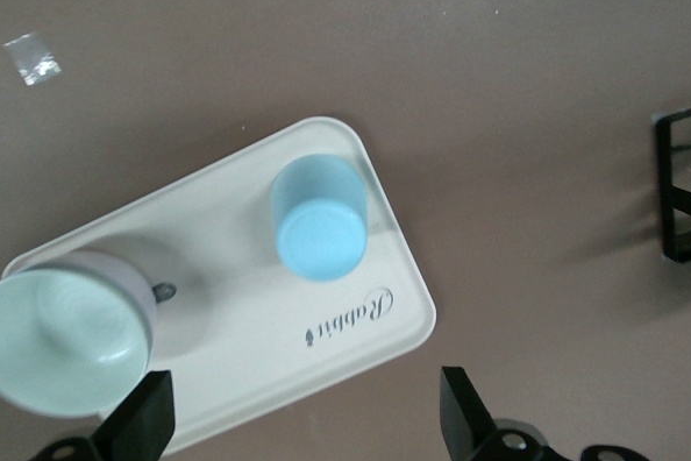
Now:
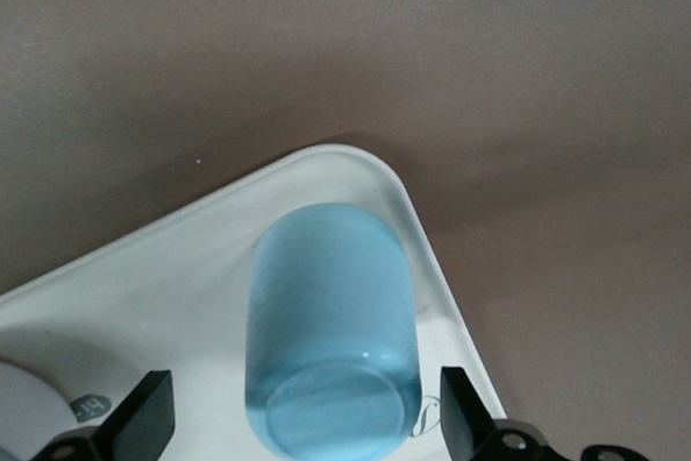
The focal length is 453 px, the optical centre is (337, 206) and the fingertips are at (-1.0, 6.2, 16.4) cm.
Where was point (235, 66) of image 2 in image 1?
[267, 74]
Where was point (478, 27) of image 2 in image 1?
[402, 53]
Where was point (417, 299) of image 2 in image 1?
[372, 216]
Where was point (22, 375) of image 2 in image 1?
[124, 264]
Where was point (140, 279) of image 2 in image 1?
[202, 202]
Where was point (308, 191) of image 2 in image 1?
[307, 146]
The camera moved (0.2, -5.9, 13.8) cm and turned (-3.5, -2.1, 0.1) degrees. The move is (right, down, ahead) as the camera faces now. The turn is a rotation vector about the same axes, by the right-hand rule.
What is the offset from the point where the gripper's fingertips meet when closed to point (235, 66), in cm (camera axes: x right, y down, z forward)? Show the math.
Same point in image 1: (267, 74)
Lens distortion: small
Without the rotation = (267, 74) rotated by (3.5, 2.1, -0.1) degrees = (282, 44)
Parallax in x = 282 - 235 = 47 px
Pixels from centre = 282 - 337 = -55 px
Depth = (focal length × move right - pixels from centre × move ahead) / parallax = (453 × 0.2 - (-55) × 13.8) / 47 = (90.6 - (-759)) / 47 = 849.6 / 47 = 18.1 cm
Right of the camera = (x - centre x) × depth / focal length = (235 - 337) × 18.1 / 453 = -4.1 cm
Down from the camera = (y - centre y) × depth / focal length = (66 - 206) × 18.1 / 453 = -5.6 cm
Offset = (right, down, depth) - fingertips = (-4.1, -5.6, 18.1) - (-1.0, 6.2, 16.4) = (-3.1, -11.8, 1.7) cm
Would the fingertips close on that exact spot? no
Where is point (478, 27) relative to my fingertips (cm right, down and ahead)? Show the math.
Same point in image 1: (402, 53)
Lens distortion: small
Without the rotation = (402, 53) rotated by (3.5, 2.1, -0.1) degrees = (420, 20)
Parallax in x = 420 - 478 = -58 px
Pixels from centre = 420 - 337 = 83 px
Depth = (focal length × move right - pixels from centre × move ahead) / parallax = (453 × 0.2 - 83 × 13.8) / (-58) = (90.6 - 1145.4) / (-58) = -1054.8 / (-58) = 18.2 cm
Right of the camera = (x - centre x) × depth / focal length = (478 - 337) × 18.2 / 453 = 5.7 cm
Down from the camera = (y - centre y) × depth / focal length = (27 - 206) × 18.2 / 453 = -7.2 cm
Offset = (right, down, depth) - fingertips = (5.7, -7.2, 18.2) - (-1.0, 6.2, 16.4) = (6.7, -13.4, 1.8) cm
Would the fingertips close on that exact spot? no
